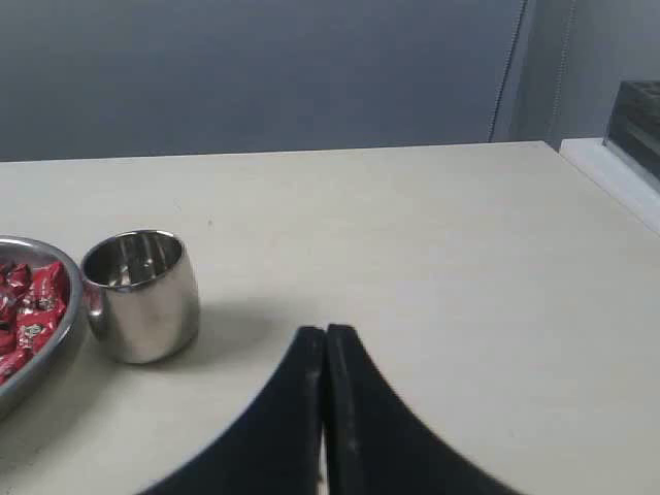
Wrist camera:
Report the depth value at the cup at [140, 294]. About 32.4 cm.
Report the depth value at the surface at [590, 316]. About 40.9 cm.
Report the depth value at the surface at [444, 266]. About 46.5 cm.
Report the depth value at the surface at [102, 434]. About 31.8 cm.
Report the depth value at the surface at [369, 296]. About 42.9 cm.
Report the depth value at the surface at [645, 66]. About 72.7 cm.
